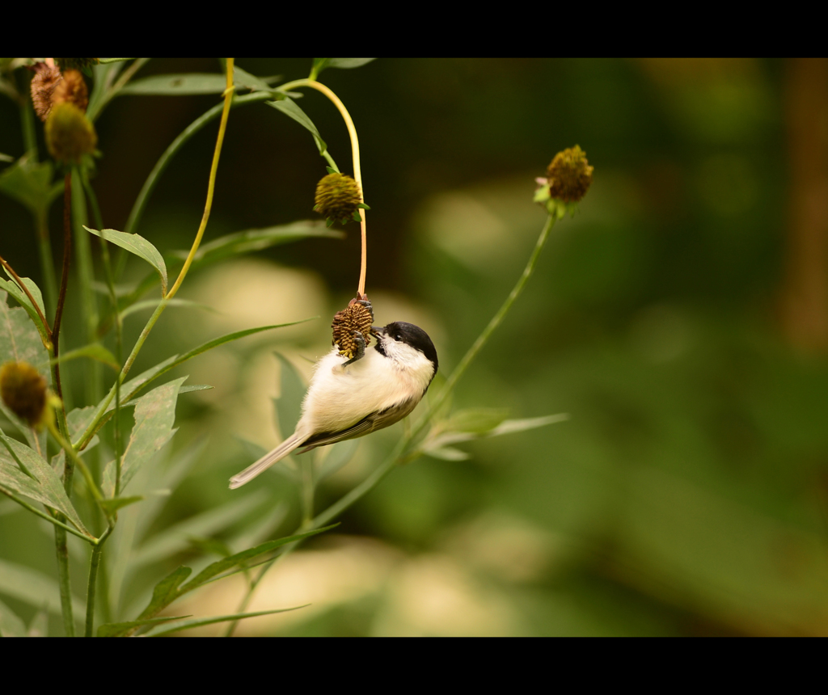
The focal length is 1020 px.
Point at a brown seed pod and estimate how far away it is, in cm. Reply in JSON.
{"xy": [351, 326], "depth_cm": 38.6}
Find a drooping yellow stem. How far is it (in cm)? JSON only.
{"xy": [209, 182], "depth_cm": 39.9}
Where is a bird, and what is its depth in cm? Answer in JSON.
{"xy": [357, 392], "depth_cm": 40.1}
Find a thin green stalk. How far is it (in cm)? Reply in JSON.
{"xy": [414, 432], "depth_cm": 55.2}
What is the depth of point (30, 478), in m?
0.398
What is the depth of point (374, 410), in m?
0.403
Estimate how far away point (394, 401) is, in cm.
40.3
